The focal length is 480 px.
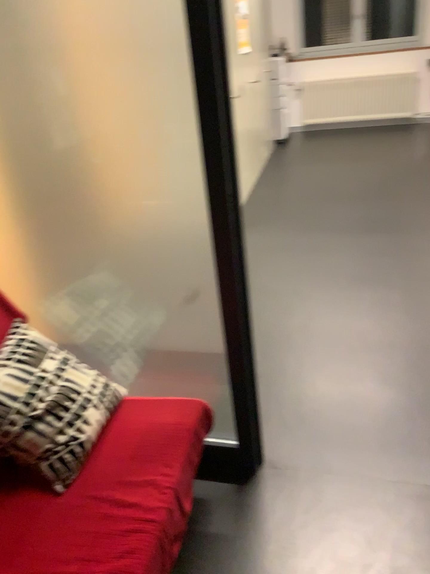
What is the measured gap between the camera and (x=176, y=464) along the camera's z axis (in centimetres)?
139

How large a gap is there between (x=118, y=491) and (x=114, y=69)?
3.74 feet

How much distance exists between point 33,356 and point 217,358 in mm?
648

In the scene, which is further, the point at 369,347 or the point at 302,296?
the point at 302,296

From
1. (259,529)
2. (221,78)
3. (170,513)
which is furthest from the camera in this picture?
(259,529)

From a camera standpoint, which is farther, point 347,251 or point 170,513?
point 347,251

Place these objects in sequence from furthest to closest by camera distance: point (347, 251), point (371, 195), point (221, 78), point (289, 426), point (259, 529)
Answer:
point (371, 195)
point (347, 251)
point (289, 426)
point (259, 529)
point (221, 78)

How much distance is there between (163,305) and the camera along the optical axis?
1.66 meters

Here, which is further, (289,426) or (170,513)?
(289,426)

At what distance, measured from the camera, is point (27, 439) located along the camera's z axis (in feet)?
4.51

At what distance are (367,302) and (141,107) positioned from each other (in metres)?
1.89

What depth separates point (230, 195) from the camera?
1.31 metres

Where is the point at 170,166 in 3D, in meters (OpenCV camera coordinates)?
(-0.12, -0.33, 1.36)

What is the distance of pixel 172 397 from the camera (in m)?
1.70

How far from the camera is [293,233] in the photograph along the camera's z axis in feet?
12.3

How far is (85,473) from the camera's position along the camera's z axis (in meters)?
1.40

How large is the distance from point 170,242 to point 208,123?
15.3 inches

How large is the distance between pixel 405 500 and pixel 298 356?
0.87m

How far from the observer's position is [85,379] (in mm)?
1528

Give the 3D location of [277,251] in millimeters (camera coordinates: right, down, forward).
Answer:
(462, -215, 3479)

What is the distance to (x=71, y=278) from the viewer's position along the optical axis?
169cm

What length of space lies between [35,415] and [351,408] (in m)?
1.27

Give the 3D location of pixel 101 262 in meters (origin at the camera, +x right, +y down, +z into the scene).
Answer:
(-0.38, -0.06, 1.61)
